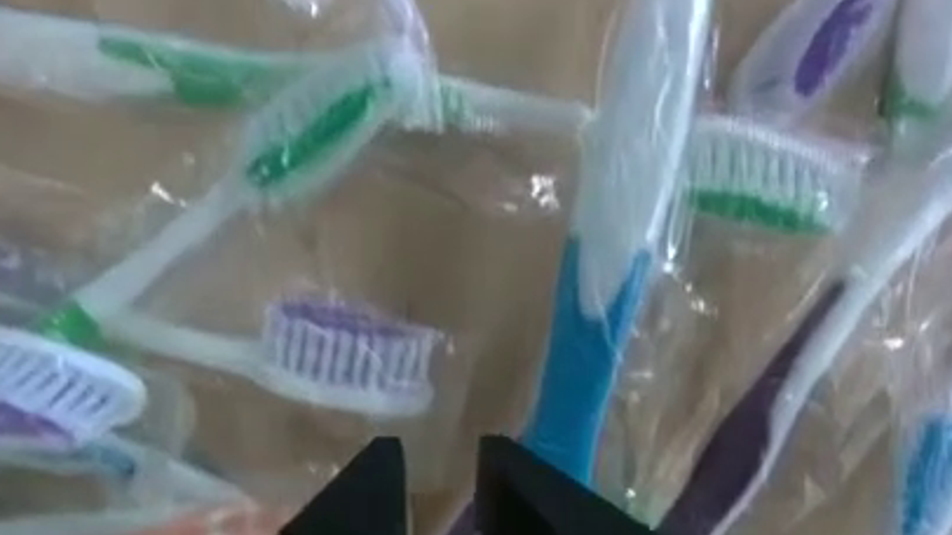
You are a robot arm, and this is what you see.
From the camera's view, which side of the white-and-blue toothbrush at [655, 57] should I push, left or right, to slide it toward the blue accent at [936, 468]? Answer in JSON.
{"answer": "left"}
Sweeping a sheet leftward across the whole view, which ends up covered first: the white-and-blue toothbrush at [655, 57] or the blue accent at [936, 468]? Answer in JSON.
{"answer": "the blue accent"}
If paint floods the photo upward from the bottom, does the blue accent at [936, 468] stay clear of it longer than the white-and-blue toothbrush at [655, 57]? Answer in JSON.
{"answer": "no"}
Measuring in pixels up from the bottom edge of the photo, is the blue accent at [936, 468] at a lesser height than the white-and-blue toothbrush at [655, 57]? Answer in JSON.
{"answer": "yes"}
